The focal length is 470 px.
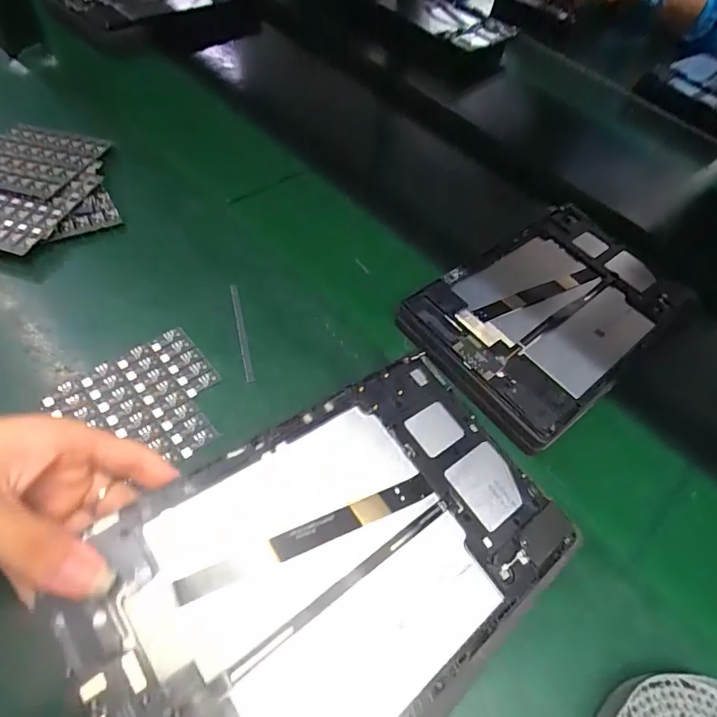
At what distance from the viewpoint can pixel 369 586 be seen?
0.764 feet

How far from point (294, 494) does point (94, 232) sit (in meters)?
0.302

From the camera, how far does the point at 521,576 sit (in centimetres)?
25.2

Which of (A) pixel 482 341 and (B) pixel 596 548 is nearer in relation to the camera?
(B) pixel 596 548

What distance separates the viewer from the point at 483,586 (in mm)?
249

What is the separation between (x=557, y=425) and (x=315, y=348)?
18.4 centimetres

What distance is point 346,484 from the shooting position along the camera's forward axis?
0.257 meters

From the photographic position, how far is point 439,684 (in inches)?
8.60

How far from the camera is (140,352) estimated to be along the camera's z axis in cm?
33.7

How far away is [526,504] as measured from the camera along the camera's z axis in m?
0.281

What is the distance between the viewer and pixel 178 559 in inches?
8.53

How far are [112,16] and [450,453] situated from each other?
77.1 cm

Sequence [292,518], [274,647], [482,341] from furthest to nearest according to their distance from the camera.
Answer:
[482,341]
[292,518]
[274,647]

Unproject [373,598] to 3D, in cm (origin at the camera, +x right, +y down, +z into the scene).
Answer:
(0.7, 11.8, 23.1)

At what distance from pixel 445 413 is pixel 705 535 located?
0.207m

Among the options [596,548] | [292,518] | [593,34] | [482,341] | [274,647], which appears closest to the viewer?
[274,647]

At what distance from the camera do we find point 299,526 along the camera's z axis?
0.239 m

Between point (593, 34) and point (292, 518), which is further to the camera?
point (593, 34)

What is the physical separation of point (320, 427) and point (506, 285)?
225mm

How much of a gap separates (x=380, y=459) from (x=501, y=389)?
11.8 centimetres

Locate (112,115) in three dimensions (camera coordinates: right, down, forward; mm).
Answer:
(-400, -395, 760)

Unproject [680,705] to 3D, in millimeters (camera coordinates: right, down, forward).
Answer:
(172, 185, 249)

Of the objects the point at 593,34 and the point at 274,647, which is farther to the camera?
the point at 593,34
